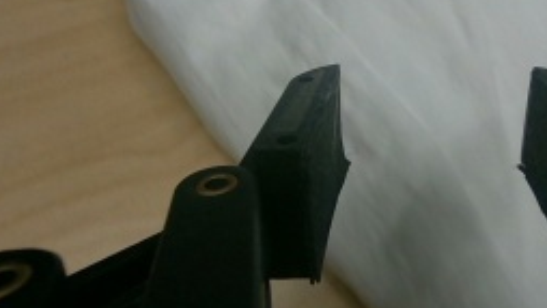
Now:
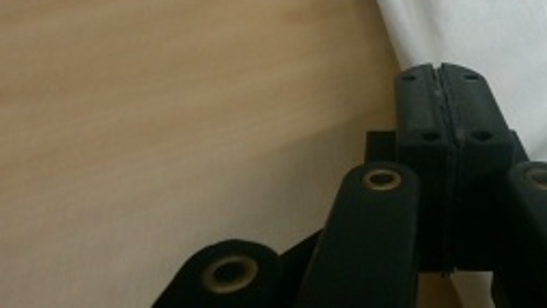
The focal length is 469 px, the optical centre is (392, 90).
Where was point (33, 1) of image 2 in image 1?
out of view
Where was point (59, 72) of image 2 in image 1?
out of view
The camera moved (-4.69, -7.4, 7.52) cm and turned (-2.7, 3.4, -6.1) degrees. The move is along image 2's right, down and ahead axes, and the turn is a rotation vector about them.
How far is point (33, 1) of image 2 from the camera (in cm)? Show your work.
Same point in image 1: out of view, so can't triangulate
Estimated depth ≈ 15.9 cm
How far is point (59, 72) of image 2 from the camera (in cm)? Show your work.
Same point in image 1: out of view, so can't triangulate
Estimated depth ≈ 14.5 cm
